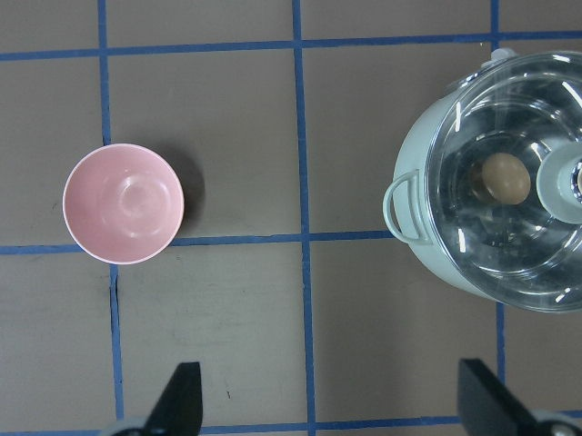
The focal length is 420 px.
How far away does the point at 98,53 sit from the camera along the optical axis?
0.52m

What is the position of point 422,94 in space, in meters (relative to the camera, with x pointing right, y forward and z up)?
(0.157, 0.519, 0.152)

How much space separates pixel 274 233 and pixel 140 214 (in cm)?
16.6

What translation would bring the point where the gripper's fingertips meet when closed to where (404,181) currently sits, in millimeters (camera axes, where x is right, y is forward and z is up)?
(94, 247, 93)

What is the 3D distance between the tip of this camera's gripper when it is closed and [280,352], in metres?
0.38

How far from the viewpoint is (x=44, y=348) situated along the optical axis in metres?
0.53

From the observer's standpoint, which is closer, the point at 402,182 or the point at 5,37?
the point at 402,182

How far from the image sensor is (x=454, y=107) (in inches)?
15.36

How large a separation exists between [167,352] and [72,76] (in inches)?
14.31

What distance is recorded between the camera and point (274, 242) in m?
0.52

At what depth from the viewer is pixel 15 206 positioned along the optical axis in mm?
523

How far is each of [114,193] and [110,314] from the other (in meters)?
0.15

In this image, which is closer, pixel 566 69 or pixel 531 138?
pixel 566 69

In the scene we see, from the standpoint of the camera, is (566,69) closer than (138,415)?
Yes

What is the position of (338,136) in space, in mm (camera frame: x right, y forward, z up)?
(54, 520, 100)

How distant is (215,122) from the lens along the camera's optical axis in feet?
1.71

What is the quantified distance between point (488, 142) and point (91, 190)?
0.46 metres

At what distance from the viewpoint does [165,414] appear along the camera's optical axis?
0.369ft

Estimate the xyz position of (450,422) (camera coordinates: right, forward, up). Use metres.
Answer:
(0.196, 0.528, -0.259)

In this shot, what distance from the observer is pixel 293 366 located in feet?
1.73

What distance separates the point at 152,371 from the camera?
52.7 centimetres

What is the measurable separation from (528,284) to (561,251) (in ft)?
0.23

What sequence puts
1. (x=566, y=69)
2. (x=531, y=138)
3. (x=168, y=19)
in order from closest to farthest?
(x=566, y=69)
(x=531, y=138)
(x=168, y=19)

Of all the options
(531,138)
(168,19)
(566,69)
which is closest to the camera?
(566,69)

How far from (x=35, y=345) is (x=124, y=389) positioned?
0.406ft

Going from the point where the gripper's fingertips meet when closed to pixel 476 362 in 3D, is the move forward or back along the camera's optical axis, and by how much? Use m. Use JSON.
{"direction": "back", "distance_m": 0.021}

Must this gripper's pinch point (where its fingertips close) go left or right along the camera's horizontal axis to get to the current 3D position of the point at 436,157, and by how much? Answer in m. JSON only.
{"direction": "right", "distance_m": 0.121}
